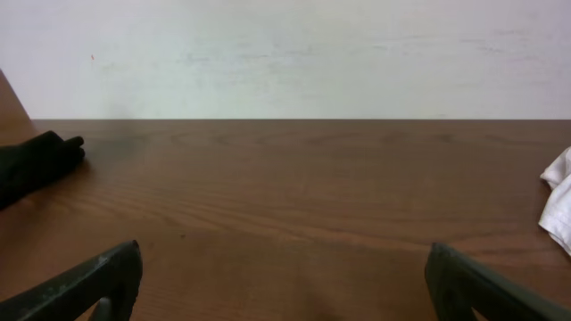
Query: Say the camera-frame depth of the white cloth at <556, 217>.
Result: 28.8 cm.
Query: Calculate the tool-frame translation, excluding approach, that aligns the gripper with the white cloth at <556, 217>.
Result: Right by 27.4 cm / down by 10.2 cm.
